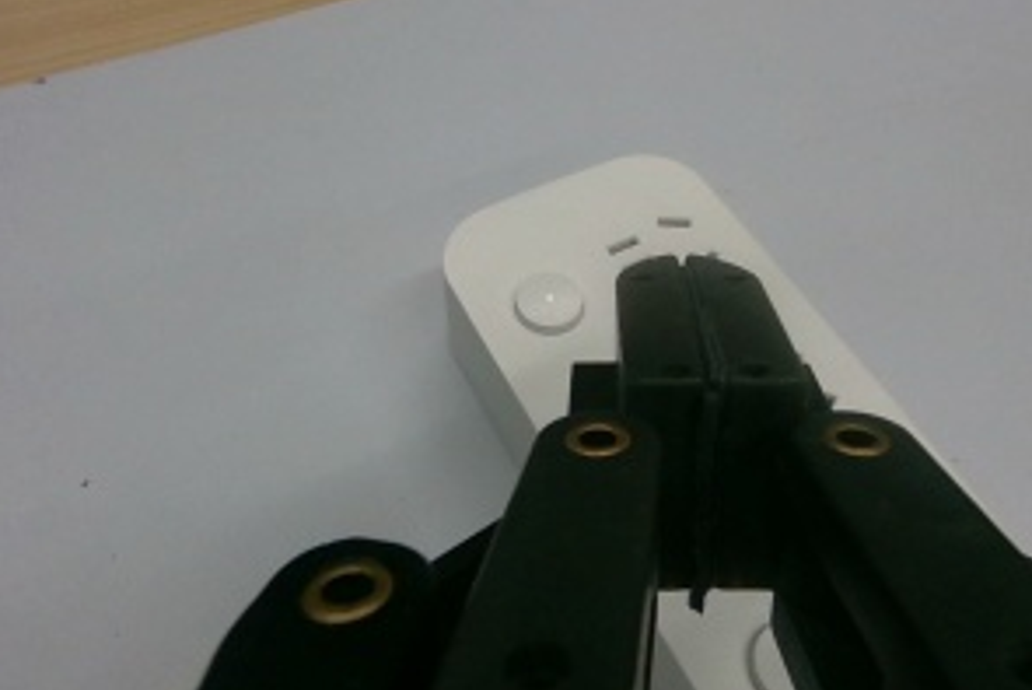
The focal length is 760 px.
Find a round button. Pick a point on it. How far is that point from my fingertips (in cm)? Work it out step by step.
Where the fingertips would meet: at (660, 324), depth: about 10.8 cm
Round button: at (550, 302), depth: about 16.2 cm
Forward = object depth - fingertip depth = 16.2 - 10.8 = 5.4 cm
Right of the fingertips: about -2.1 cm
Down from the fingertips: about -0.7 cm
Total distance = sqrt(forward^2 + right^2 + down^2) = sqrt(5.4^2 + (-2.1)^2 + (-0.7)^2) = 5.8 cm
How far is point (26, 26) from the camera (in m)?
0.264
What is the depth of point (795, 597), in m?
0.080
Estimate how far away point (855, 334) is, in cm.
20.5
